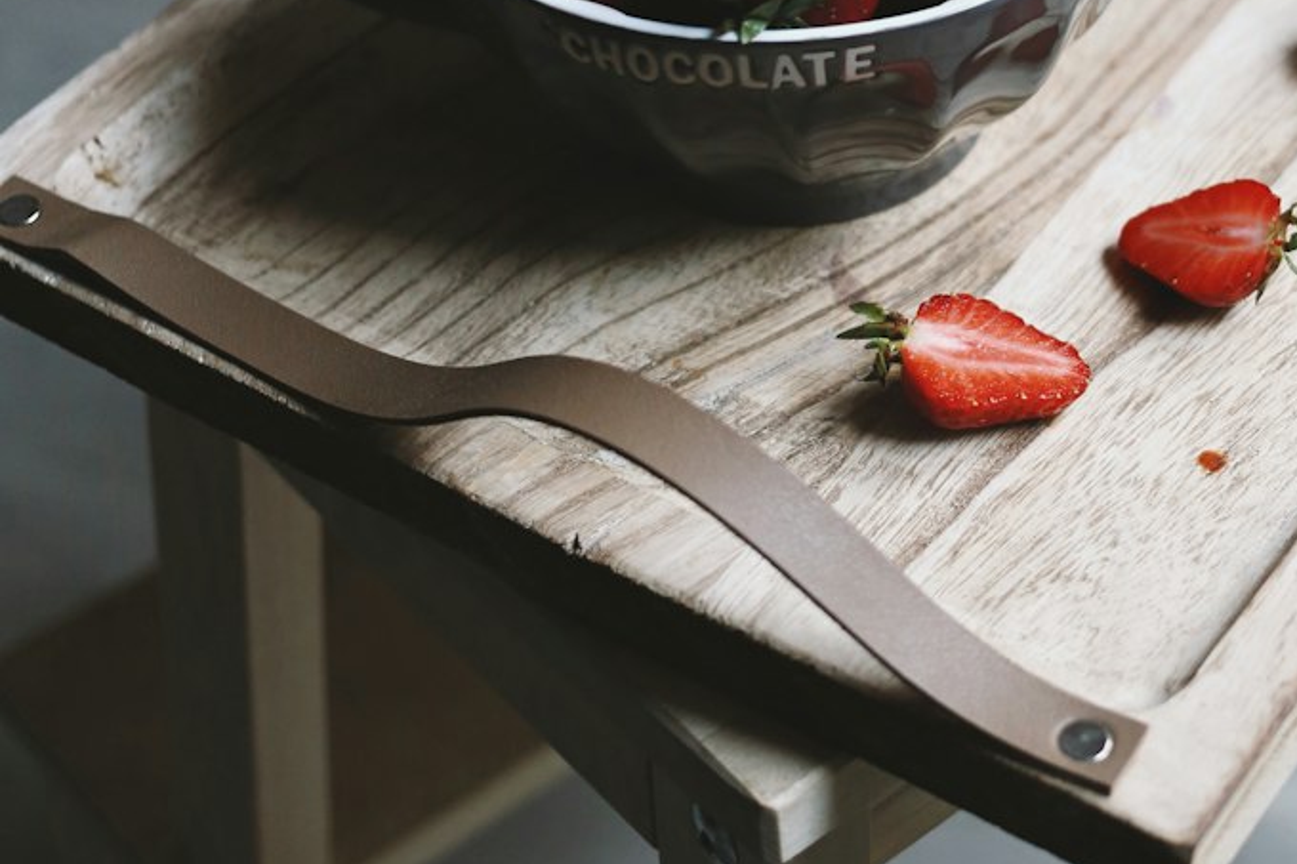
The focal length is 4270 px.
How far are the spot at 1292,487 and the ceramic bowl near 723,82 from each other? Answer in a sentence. The Euclidean distance from the spot at 1292,487 to the ceramic bowl near 723,82 measures 13.7 centimeters.
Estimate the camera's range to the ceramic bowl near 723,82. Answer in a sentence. Measured from the camera, the ceramic bowl near 723,82 is 83.6 centimeters away.
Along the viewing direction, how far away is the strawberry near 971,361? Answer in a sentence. The distance from the camera to the strawberry near 971,361 is 85.0 centimeters.
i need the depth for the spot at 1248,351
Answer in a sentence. From the lens, the spot at 1248,351 is about 87.2 centimeters away.
